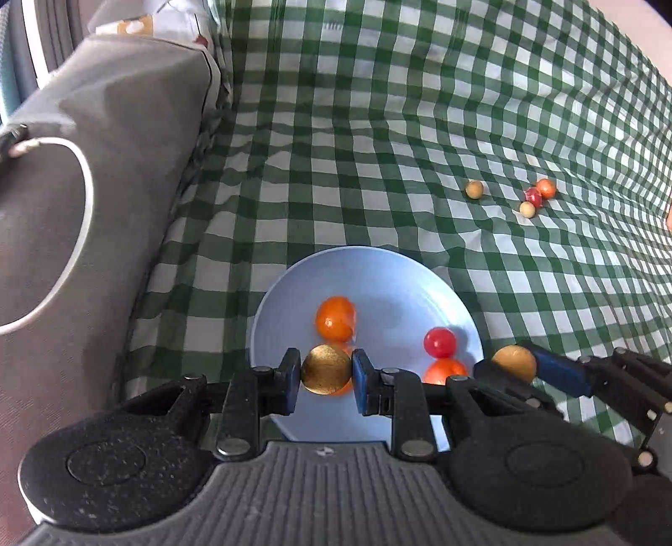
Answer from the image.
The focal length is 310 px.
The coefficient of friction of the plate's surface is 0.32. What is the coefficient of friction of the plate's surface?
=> The plate's surface has a coefficient of friction of 0.32.
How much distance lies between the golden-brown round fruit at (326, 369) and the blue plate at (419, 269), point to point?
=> 180 mm
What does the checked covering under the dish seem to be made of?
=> Woven fabric
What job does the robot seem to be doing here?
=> Moving small round fruits
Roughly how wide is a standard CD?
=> About 12 cm
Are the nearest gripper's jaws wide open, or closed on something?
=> Closed on something
